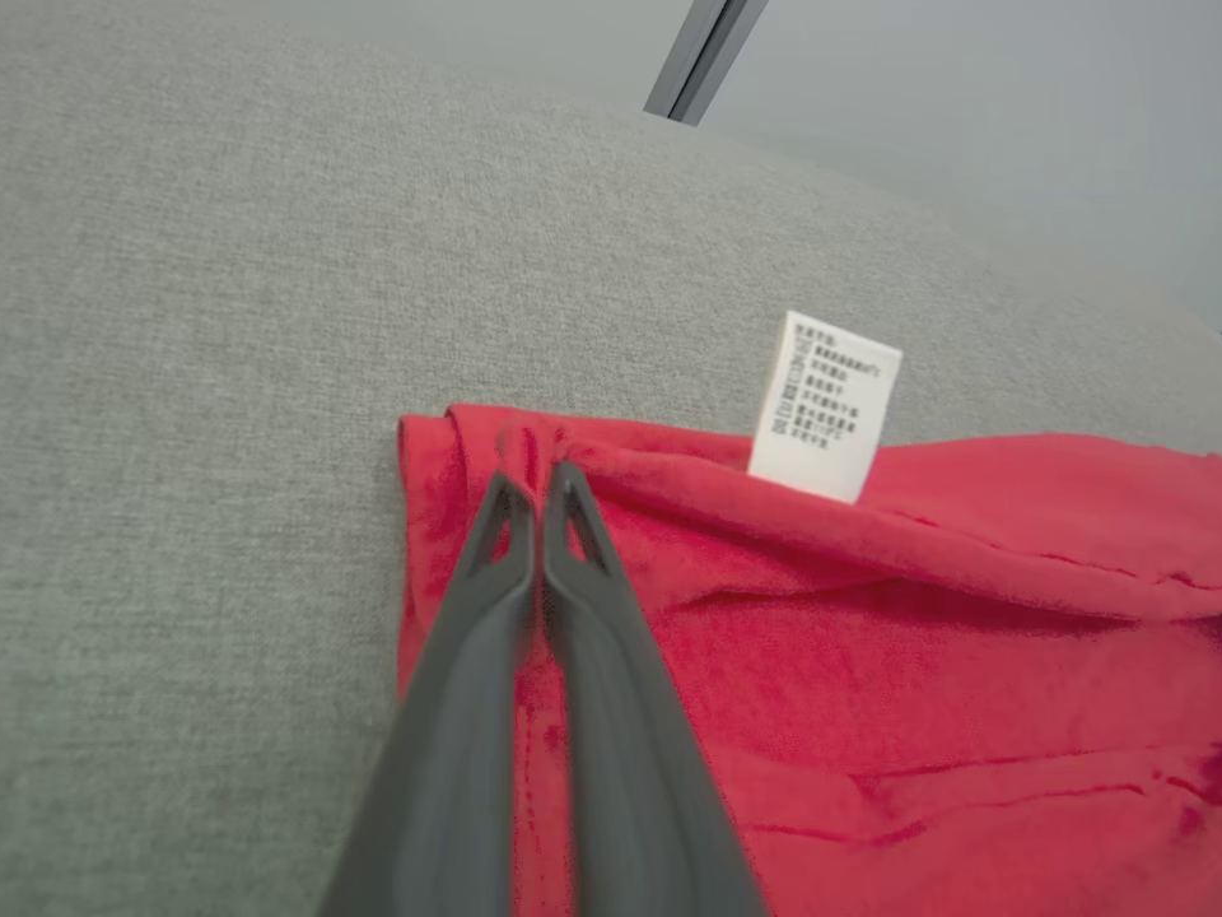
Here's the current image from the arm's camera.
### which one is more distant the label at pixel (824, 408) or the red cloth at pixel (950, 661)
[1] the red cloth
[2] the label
[1]

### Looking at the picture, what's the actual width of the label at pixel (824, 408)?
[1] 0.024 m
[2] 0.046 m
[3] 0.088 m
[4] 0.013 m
[1]

